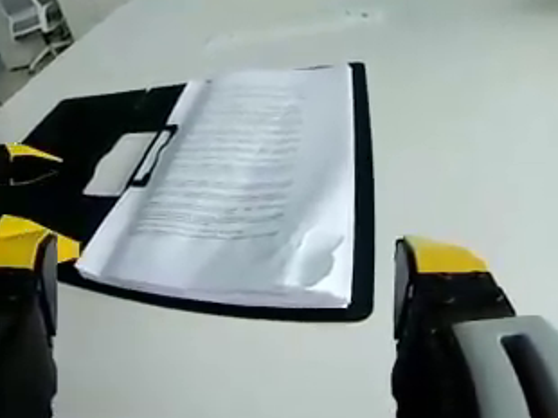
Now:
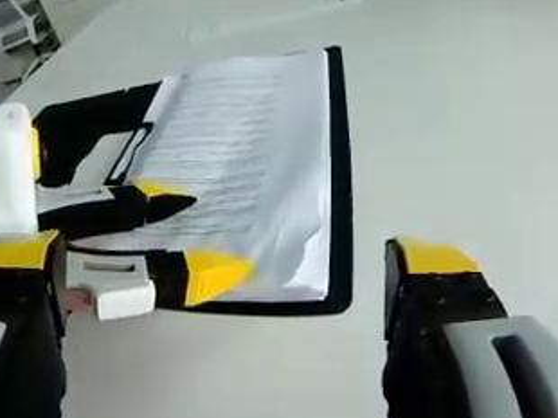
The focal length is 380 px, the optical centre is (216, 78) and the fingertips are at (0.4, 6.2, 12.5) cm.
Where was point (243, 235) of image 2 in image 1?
[269, 242]
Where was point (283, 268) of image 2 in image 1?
[307, 275]
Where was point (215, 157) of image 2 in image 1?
[241, 164]
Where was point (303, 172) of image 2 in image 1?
[328, 183]
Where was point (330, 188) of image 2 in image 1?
[353, 200]
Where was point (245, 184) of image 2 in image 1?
[272, 192]
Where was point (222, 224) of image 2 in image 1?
[247, 230]
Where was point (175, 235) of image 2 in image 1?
[201, 238]
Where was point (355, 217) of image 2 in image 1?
[376, 229]
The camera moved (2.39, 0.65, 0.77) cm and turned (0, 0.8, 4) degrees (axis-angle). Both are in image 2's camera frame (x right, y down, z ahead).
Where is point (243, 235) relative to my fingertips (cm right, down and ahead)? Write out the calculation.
Match in image 1: (269, 242)
Lens distortion: too large to triangulate
Depth by eye ≈ 24.1 cm
Right of the camera ≈ 1.8 cm
Down from the camera ≈ 10.6 cm
Offset = (right, down, depth) - fingertips = (1.8, 10.6, 24.1) - (0.4, 6.2, 12.5) = (1.4, 4.4, 11.6) cm
Between the fingers? no
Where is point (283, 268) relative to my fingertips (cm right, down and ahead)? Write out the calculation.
Match in image 1: (307, 275)
Lens distortion: too large to triangulate
Depth by eye ≈ 20.6 cm
Right of the camera ≈ 4.0 cm
Down from the camera ≈ 11.4 cm
Offset = (right, down, depth) - fingertips = (4.0, 11.4, 20.6) - (0.4, 6.2, 12.5) = (3.6, 5.2, 8.1) cm
Between the fingers? no
